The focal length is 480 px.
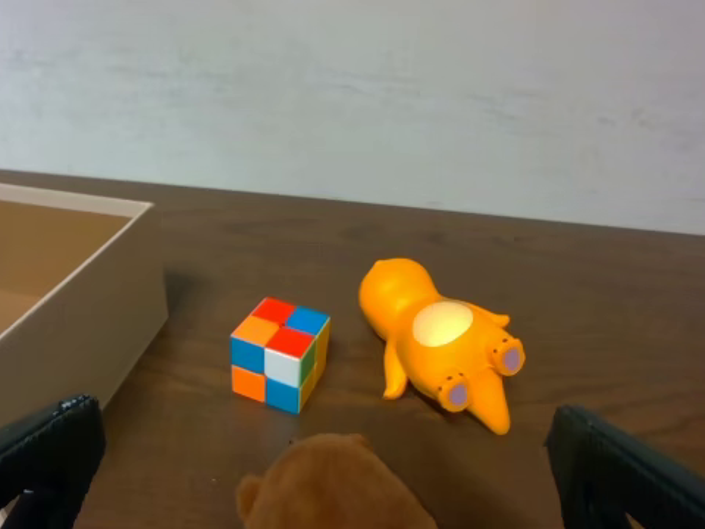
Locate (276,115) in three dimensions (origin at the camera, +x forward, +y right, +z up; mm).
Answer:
(566, -91, 179)

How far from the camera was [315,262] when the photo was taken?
1.579 feet

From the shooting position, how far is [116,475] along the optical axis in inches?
10.28

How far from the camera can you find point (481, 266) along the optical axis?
0.50 m

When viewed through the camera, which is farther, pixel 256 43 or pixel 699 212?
pixel 699 212

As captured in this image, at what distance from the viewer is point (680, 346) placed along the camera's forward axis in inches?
16.52

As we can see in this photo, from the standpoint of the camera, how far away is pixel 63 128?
580mm

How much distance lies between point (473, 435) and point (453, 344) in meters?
0.07

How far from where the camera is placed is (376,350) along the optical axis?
1.232 ft

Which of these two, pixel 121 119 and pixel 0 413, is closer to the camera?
pixel 0 413

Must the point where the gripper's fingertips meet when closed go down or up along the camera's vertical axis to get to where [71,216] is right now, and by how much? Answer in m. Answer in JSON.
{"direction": "up", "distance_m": 0.070}

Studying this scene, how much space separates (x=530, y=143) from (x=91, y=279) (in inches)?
19.78

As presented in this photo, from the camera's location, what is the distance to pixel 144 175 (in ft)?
2.00

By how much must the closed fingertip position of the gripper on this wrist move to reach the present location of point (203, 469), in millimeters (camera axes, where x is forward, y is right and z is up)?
(176, -80, -85)

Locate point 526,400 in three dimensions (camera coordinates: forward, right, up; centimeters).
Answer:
(34.5, 12.3, -9.6)

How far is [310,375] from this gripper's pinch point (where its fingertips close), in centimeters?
22.8

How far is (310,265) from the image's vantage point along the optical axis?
1.558 ft

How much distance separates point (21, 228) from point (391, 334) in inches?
11.62

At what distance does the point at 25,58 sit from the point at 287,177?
1.115 ft

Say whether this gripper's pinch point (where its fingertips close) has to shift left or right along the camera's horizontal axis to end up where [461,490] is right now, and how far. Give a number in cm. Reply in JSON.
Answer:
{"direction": "right", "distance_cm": 6.9}

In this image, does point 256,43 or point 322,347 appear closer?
point 322,347

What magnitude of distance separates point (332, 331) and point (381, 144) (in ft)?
0.93

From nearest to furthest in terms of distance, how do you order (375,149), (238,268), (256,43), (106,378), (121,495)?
(121,495) → (106,378) → (238,268) → (256,43) → (375,149)

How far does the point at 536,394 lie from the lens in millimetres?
352

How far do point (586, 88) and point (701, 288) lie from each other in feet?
0.80

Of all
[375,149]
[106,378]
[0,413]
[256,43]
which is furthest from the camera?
[375,149]

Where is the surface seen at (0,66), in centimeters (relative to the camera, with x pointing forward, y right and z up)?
(54.4, -42.5, 23.9)
